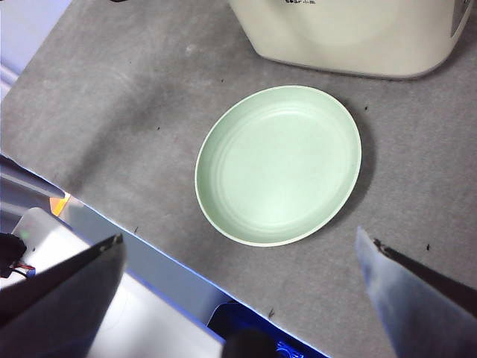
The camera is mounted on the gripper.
Operator: To tow the toaster closer to the centre of the photo, which side of it should the rope be tied to, left or right?
Robot: Left.
Operator: To nudge the toaster with the gripper, which way should the gripper head, right or left, from the camera's view?
Robot: Right.
